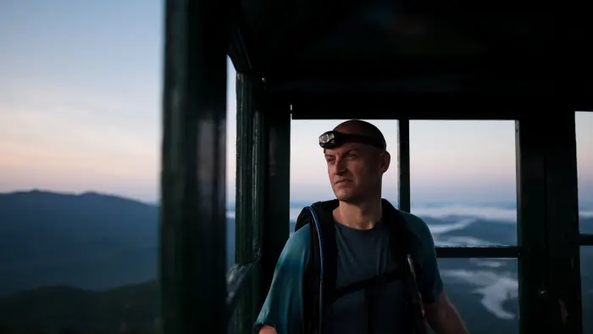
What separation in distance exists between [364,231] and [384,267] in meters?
0.14

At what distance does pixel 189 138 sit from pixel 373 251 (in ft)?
3.02

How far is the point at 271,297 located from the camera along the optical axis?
1.39 m

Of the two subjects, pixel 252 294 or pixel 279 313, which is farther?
pixel 252 294

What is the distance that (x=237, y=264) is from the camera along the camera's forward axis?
5.99 ft

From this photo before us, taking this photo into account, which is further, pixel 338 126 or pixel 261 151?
pixel 261 151

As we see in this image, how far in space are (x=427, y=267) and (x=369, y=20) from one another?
1074mm

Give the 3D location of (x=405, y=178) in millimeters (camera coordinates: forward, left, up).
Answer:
(2504, -633, -66)

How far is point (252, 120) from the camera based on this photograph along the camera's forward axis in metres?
2.03

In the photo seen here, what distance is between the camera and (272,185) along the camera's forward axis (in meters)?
2.49

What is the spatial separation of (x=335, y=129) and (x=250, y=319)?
43.8 inches

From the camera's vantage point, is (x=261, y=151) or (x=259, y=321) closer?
(x=259, y=321)

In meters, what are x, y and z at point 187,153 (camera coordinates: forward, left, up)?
(0.70, 0.18, 0.02)

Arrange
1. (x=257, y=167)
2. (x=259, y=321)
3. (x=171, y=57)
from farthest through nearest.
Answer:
(x=257, y=167) > (x=259, y=321) > (x=171, y=57)

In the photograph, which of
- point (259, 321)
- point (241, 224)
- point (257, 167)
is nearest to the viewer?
point (259, 321)

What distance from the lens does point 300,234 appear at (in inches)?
57.9

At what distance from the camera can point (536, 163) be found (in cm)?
253

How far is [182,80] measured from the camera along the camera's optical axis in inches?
27.8

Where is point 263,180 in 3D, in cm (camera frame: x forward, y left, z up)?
(246, 19, -8)

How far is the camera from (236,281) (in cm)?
152

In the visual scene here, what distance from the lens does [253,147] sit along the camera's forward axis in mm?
2260

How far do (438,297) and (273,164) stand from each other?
1.25 m

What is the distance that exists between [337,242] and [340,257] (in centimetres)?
6
